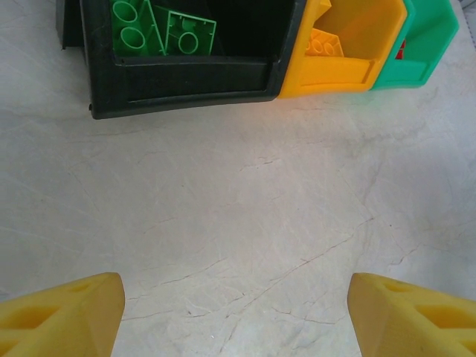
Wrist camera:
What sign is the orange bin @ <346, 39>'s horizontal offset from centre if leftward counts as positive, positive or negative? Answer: negative
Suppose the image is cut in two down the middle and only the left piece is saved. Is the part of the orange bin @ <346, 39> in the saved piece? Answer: no
